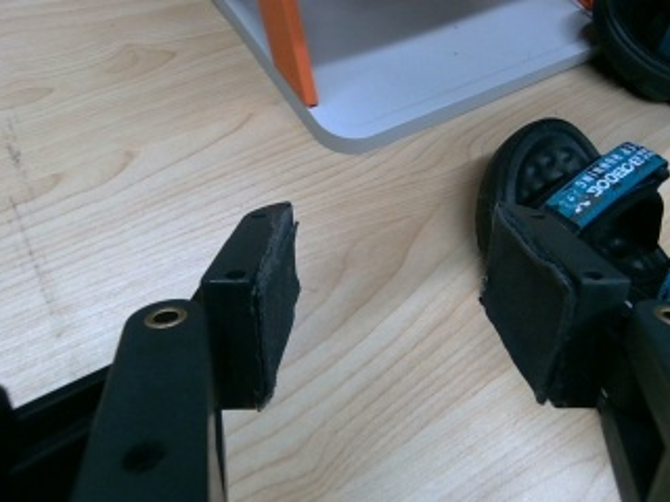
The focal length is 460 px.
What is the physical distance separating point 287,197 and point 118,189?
0.079 m

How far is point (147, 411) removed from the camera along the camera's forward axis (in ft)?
0.188

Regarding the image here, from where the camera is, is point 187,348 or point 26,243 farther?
point 26,243

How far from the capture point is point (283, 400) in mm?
180

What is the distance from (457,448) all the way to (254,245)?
13.5 cm

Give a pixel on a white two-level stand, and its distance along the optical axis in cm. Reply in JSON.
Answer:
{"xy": [411, 63], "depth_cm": 27.3}

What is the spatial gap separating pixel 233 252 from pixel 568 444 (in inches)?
6.67

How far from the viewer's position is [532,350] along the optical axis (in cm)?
8.4

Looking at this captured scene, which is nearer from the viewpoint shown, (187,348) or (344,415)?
(187,348)

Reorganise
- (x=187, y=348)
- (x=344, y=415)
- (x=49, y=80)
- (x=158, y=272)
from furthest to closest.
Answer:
(x=49, y=80) > (x=158, y=272) > (x=344, y=415) > (x=187, y=348)

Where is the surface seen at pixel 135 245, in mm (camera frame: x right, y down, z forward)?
(-88, -2, 206)

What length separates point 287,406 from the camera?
0.179 m

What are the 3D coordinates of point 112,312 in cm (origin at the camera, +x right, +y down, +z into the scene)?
(-9.0, 2.5, 19.0)

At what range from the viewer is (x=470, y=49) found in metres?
0.285

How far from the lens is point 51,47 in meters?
0.259

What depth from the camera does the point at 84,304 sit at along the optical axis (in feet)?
0.625

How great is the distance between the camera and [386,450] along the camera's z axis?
17.4 cm

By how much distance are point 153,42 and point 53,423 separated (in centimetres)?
25.8
